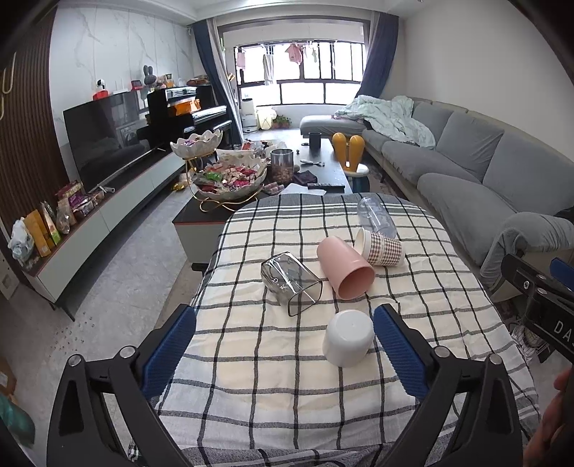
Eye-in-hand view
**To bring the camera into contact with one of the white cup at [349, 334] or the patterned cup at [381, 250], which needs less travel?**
The white cup.

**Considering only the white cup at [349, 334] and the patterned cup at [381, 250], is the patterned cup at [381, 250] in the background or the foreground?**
The background.

